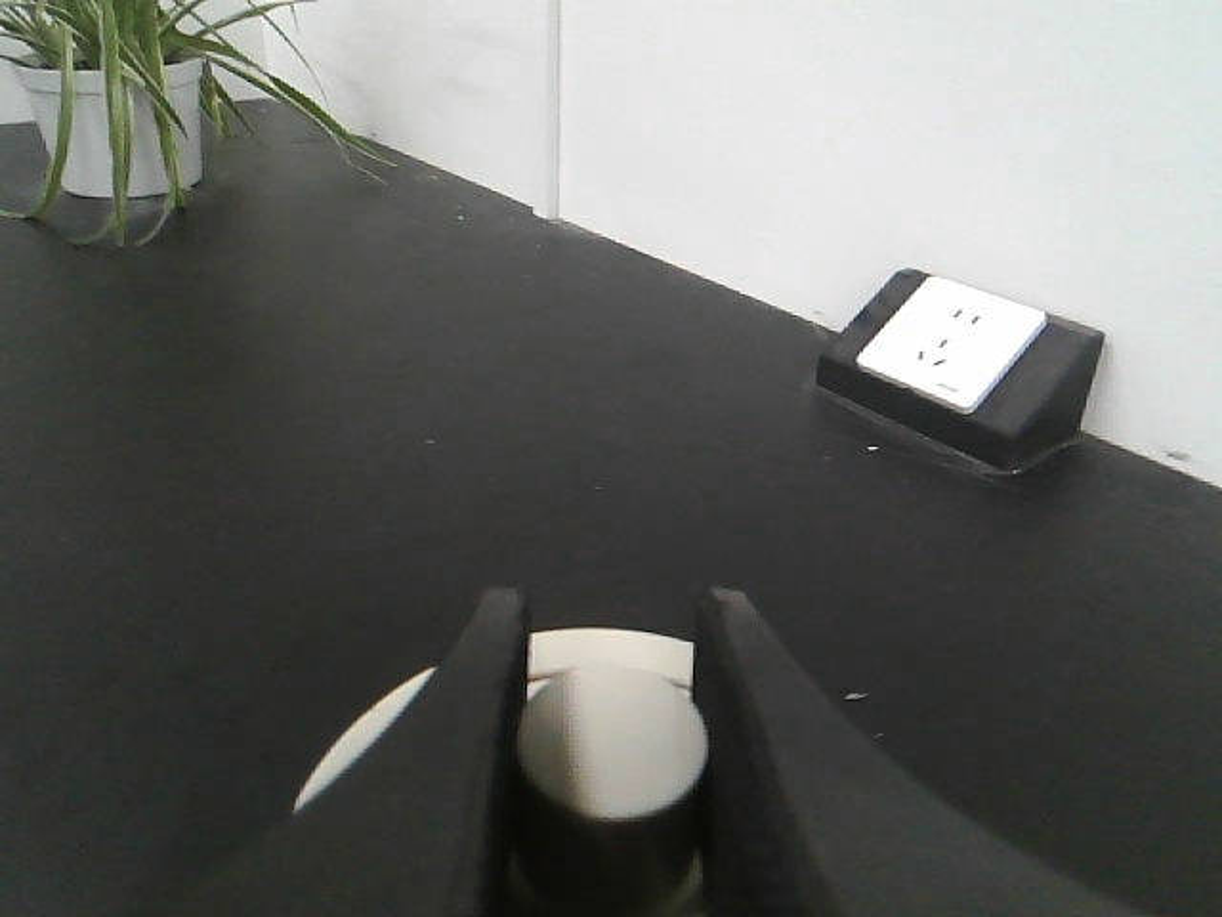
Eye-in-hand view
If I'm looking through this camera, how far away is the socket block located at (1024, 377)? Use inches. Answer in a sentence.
The socket block located at (1024, 377) is at a depth of 22.4 inches.
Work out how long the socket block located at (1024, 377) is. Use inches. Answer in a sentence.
The physical length of the socket block located at (1024, 377) comes to roughly 6.1 inches.
